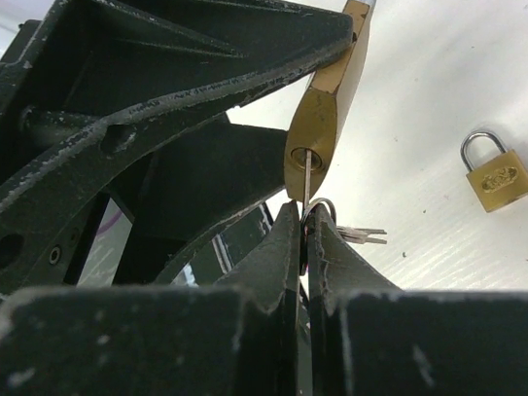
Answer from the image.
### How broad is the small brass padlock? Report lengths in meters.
0.036

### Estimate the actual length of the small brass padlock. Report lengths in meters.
0.059

